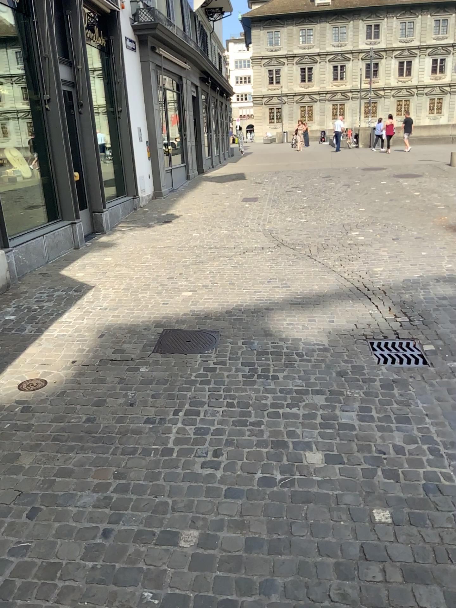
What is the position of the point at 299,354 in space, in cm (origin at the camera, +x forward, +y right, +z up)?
(394, 56, -44)

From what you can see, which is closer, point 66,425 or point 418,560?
point 418,560

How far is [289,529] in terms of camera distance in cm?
215

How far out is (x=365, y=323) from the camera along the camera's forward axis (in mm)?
4555

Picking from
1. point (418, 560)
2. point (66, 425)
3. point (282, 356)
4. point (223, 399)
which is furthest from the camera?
point (282, 356)

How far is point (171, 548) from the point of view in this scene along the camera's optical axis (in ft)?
6.74

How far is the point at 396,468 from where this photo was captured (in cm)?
252

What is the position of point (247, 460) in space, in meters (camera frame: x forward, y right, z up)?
(2.64, 0.10, -0.85)

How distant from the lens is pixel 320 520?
220 centimetres

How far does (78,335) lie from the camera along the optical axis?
14.1ft

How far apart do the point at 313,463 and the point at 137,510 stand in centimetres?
91

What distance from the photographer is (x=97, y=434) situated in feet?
9.43

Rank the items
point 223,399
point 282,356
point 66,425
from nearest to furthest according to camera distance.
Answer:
1. point 66,425
2. point 223,399
3. point 282,356

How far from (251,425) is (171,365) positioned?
0.99 m

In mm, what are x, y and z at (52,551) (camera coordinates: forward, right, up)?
(2055, -712, -1033)

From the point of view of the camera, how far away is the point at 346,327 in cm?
446

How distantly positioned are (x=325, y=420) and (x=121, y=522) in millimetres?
1334

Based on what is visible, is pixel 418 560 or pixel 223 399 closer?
pixel 418 560

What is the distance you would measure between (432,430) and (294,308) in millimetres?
2237

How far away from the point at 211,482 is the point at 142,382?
1.18 meters

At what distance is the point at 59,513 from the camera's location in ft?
7.44

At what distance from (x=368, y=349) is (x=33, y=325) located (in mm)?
2914
